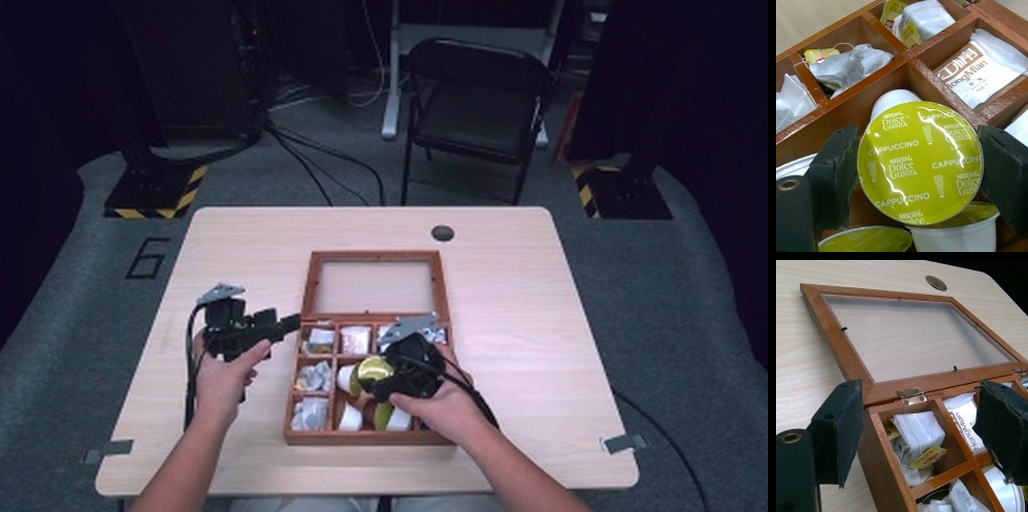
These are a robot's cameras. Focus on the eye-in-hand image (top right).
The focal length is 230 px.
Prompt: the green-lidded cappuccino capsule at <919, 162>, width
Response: 4.9 centimetres.

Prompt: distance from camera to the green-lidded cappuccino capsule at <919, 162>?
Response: 8.8 centimetres.

